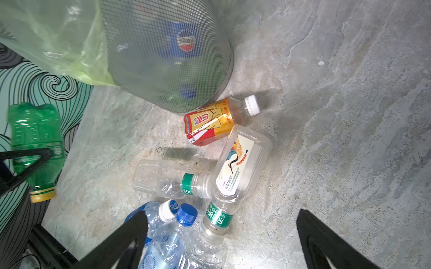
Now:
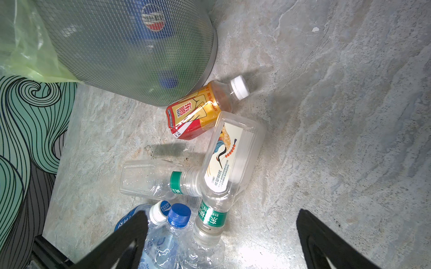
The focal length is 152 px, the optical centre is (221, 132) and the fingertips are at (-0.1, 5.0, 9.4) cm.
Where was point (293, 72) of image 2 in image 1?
[300, 96]
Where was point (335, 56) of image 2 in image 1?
[336, 88]
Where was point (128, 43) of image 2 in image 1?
[162, 58]
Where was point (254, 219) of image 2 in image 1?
[256, 224]
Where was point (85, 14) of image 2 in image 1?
[134, 35]
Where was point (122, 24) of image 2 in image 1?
[160, 44]
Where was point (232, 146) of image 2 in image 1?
[244, 156]
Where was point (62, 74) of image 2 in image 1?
[105, 80]
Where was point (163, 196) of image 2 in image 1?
[173, 196]
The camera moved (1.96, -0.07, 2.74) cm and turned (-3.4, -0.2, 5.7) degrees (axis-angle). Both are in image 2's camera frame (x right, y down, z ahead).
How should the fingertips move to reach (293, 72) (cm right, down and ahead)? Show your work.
Same point in image 1: (300, 96)
Lens distortion: small
With the camera's turn undone = (300, 96) rotated by (3.4, 0.2, -5.7) degrees = (298, 78)
Disparity in y = 78 − 72 = 6 px, too small to triangulate
Depth ≈ 21.9 cm
Right of the camera ≈ 10.4 cm
Down from the camera ≈ -8.2 cm
Offset = (right, down, depth) − fingertips = (10.4, -8.2, 21.9) − (-0.1, 5.0, 9.4) = (10.5, -13.2, 12.5) cm
Would the fingertips close on that exact spot? no
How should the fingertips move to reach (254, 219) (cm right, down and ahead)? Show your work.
Same point in image 1: (256, 224)
Lens distortion: small
With the camera's turn undone = (256, 224) rotated by (3.4, 0.2, -5.7) degrees = (264, 208)
Disparity in y = 208 − 219 = -11 px
Pixels from centre = 208 − 132 = 76 px
Depth = (focal length × move down − pixels from centre × move ahead) / disparity = (152 × (-0.07) − 76 × 2.74) / (-11) = (-10.64 − 208.24) / (-11) = -218.88 / (-11) = 19.9 cm
Right of the camera ≈ 4.3 cm
Down from the camera ≈ 10.7 cm
Offset = (right, down, depth) − fingertips = (4.3, 10.7, 19.9) − (-0.1, 5.0, 9.4) = (4.4, 5.7, 10.5) cm
Would the fingertips close on that exact spot? no
